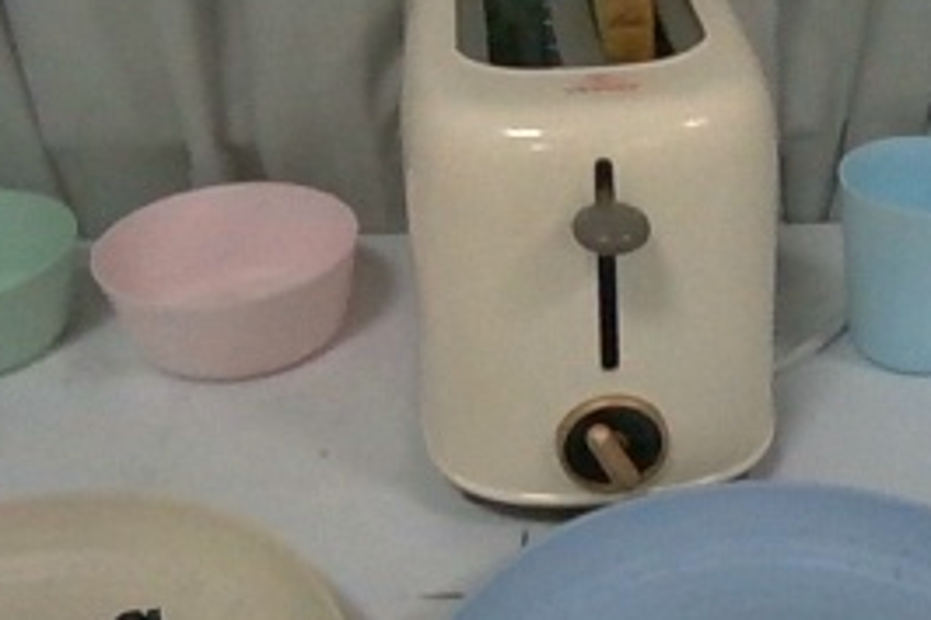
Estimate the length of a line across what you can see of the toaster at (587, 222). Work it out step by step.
Real size ≈ 12.5 cm
Opposite edges: (411, 222), (775, 222)
Size in pixels = 775 - 411 = 364 px
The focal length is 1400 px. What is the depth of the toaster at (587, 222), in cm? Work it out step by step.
Depth = focal length · real size / size in pixels = 1400 · 12.5 / 364 = 48.1 cm
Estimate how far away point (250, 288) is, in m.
0.67
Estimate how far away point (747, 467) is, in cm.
53.0
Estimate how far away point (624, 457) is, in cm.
49.0
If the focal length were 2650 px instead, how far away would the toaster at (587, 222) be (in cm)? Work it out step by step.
Depth = focal length · real size / size in pixels = 2650 · 12.5 / 364 = 91.0 cm
